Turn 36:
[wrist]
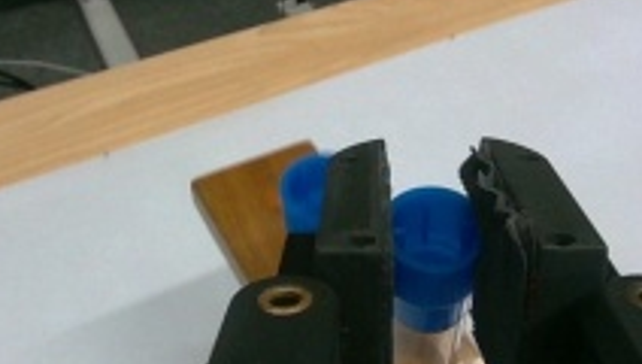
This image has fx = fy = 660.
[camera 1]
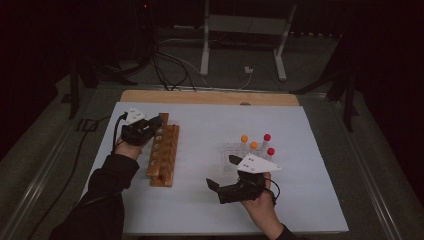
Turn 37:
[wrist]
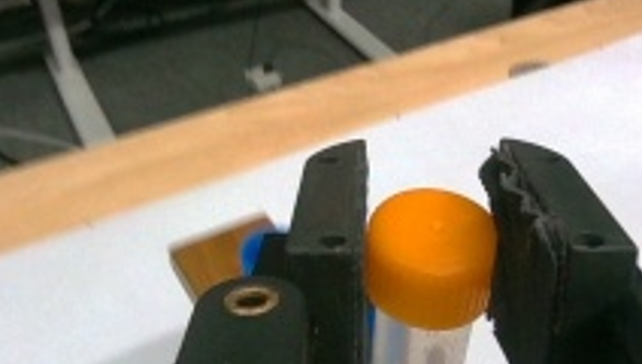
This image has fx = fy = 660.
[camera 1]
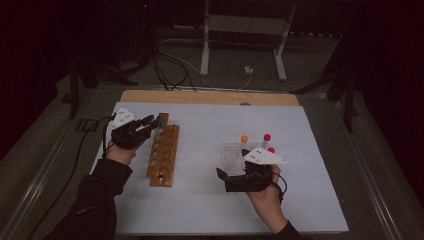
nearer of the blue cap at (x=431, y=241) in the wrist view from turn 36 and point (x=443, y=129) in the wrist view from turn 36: the blue cap at (x=431, y=241) in the wrist view from turn 36
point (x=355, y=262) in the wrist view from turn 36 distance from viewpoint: 7.5 centimetres
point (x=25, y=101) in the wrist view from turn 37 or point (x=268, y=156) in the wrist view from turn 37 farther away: point (x=25, y=101) in the wrist view from turn 37
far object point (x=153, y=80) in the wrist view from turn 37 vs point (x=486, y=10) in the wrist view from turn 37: point (x=486, y=10) in the wrist view from turn 37
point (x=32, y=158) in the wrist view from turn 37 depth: 144.4 centimetres
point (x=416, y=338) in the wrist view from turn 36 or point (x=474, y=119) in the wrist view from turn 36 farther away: point (x=474, y=119) in the wrist view from turn 36
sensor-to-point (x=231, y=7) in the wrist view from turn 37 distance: 200.5 centimetres
